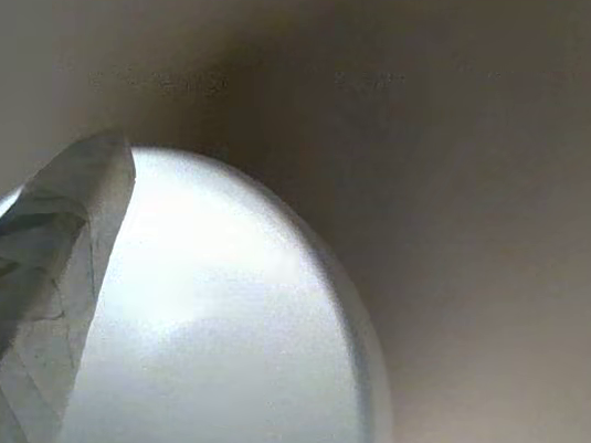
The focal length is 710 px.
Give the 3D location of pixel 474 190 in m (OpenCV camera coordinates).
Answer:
(0.050, -0.009, 0.197)

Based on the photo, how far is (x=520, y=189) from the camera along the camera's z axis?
0.19 meters

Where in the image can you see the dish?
(203, 365)

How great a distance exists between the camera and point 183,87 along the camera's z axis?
246 millimetres

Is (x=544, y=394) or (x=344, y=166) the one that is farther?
(x=344, y=166)

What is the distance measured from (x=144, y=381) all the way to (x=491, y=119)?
4.76 inches

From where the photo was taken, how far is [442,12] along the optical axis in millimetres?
216

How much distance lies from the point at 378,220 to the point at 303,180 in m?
0.03

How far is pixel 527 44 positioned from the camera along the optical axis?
0.20 metres

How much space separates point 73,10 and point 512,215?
185mm

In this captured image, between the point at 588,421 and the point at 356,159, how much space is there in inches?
3.76

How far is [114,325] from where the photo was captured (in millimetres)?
200

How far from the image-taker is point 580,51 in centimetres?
19.5

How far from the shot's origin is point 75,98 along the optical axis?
262 mm

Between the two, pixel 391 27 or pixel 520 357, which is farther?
pixel 391 27

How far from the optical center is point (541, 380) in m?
0.18

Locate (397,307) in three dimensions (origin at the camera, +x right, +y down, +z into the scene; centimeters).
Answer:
(2.8, 2.4, 19.5)
